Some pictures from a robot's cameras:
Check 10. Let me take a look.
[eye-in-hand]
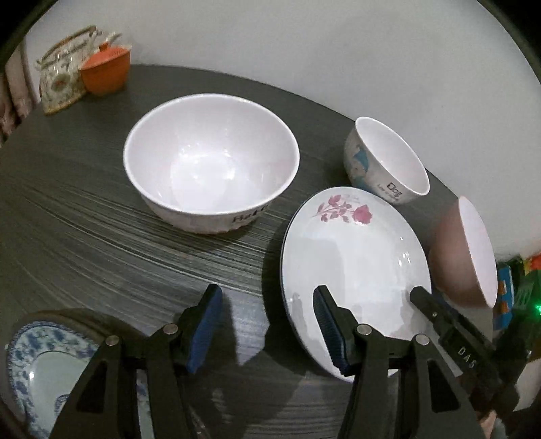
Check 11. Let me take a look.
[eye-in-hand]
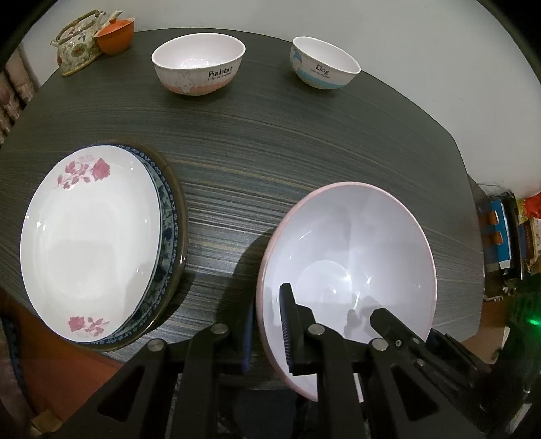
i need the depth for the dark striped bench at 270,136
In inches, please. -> about 8.6 inches
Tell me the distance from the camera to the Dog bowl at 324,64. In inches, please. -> about 7.9 inches
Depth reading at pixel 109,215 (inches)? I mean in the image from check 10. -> about 5.4 inches
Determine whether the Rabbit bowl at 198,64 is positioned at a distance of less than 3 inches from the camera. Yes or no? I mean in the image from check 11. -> no
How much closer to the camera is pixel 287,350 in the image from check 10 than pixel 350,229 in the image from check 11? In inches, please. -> 1.0 inches
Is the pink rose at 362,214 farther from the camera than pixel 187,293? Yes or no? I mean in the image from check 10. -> yes
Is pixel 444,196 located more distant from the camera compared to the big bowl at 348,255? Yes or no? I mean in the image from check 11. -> yes
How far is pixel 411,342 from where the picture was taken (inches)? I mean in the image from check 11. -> about 3.9 inches
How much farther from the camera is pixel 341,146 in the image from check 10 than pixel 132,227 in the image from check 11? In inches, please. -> 5.3 inches
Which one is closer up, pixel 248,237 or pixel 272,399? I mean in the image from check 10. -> pixel 272,399
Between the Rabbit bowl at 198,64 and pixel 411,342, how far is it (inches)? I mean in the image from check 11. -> about 14.8 inches
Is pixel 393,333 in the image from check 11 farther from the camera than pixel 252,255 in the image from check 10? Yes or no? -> no
